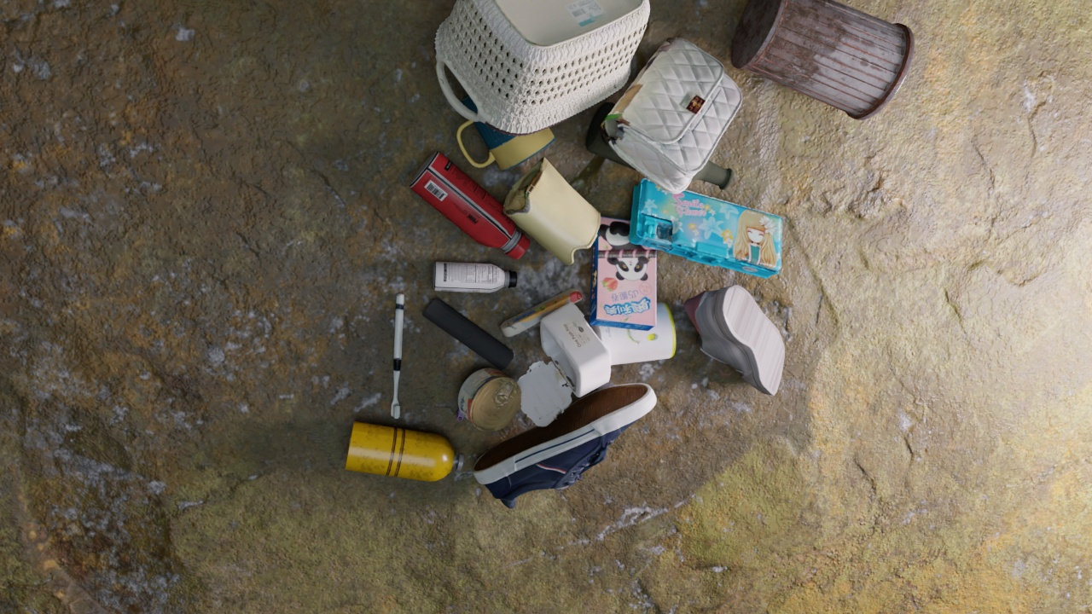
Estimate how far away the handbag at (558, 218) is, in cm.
104.6
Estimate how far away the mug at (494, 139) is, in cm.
101.7
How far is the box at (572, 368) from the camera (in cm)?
111.7
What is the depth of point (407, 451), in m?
1.097
